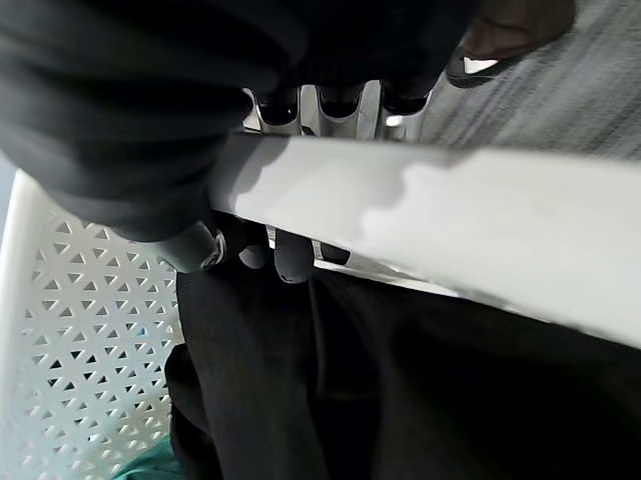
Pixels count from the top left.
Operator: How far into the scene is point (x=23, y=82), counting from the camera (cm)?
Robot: 4.1 cm
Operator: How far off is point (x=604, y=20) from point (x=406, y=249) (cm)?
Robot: 75.8 cm
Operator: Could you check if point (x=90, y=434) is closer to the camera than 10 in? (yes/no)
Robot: yes
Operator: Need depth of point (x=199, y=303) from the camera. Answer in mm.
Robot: 145 mm
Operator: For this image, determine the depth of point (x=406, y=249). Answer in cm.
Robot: 6.6 cm
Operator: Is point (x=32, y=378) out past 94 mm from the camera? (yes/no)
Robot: yes
